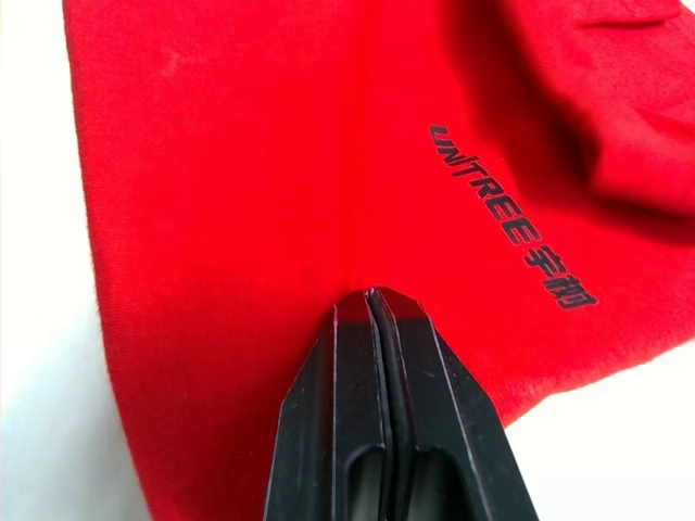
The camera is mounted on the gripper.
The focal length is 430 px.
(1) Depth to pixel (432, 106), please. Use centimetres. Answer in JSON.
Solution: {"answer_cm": 13.0}
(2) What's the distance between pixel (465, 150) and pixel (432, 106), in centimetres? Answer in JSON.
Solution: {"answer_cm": 1.8}
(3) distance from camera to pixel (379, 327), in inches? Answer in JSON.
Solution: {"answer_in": 3.0}
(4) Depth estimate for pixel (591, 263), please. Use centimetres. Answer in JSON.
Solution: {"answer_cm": 10.9}
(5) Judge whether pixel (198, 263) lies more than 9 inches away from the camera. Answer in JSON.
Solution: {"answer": false}
